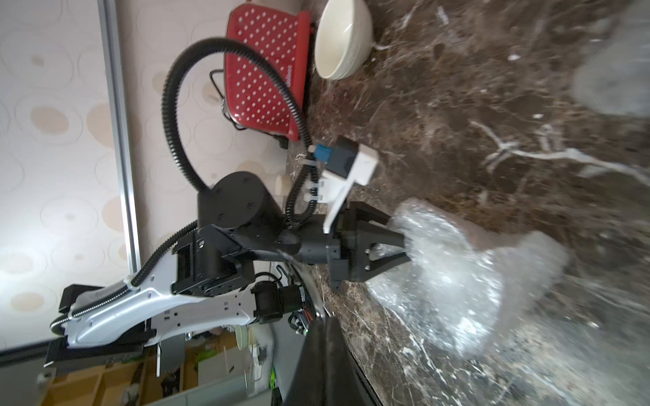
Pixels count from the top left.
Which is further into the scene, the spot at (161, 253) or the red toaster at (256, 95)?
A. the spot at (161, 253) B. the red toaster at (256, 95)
B
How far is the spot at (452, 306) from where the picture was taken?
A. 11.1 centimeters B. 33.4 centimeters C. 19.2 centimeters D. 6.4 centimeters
C
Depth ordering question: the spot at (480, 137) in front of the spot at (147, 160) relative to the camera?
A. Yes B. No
A
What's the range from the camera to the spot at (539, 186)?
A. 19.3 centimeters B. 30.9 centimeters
A
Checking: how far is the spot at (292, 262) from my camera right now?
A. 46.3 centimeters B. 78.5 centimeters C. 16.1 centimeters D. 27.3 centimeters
D
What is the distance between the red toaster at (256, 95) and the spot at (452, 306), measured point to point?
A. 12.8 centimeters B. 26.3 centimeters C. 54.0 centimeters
C
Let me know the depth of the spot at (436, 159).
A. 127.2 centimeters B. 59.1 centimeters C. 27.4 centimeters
C
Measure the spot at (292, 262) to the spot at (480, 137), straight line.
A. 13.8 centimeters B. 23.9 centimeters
B
